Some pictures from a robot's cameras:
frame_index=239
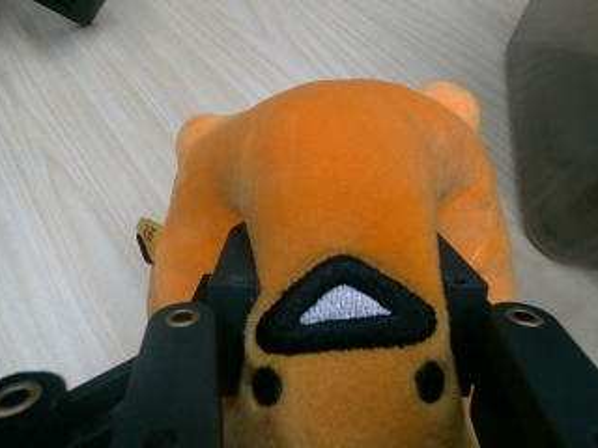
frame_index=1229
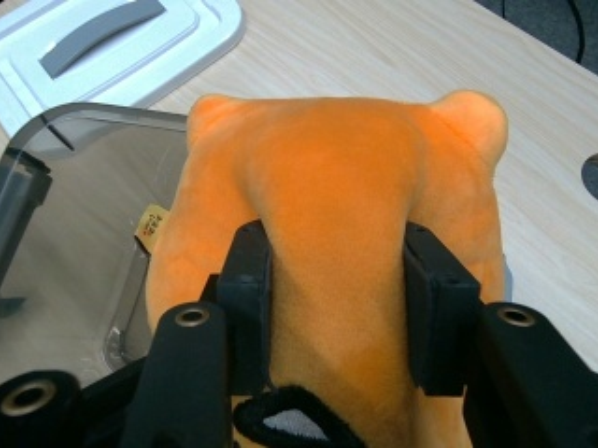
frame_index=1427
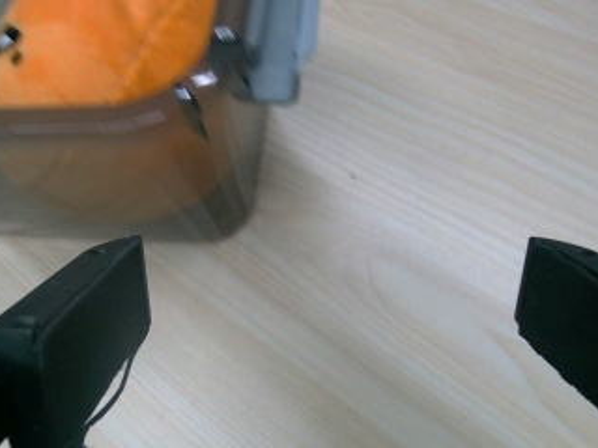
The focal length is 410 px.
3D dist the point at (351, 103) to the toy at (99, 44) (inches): 6.2
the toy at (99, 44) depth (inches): 7.2
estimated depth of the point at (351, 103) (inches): 10.8
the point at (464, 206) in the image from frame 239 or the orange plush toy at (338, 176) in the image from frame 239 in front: orange plush toy at (338, 176) in the image from frame 239
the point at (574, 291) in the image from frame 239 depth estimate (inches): 8.9
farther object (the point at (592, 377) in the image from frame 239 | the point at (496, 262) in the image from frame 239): point at (496, 262) in the image from frame 239
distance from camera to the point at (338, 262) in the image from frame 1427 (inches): 9.0
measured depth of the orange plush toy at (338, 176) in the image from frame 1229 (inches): 3.5
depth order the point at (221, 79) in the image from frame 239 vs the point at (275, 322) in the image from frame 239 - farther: point at (221, 79) in the image from frame 239
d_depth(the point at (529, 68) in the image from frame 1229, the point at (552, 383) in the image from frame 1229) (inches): 12.6
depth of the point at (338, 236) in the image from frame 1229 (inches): 3.4
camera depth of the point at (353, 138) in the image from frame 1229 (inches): 3.8
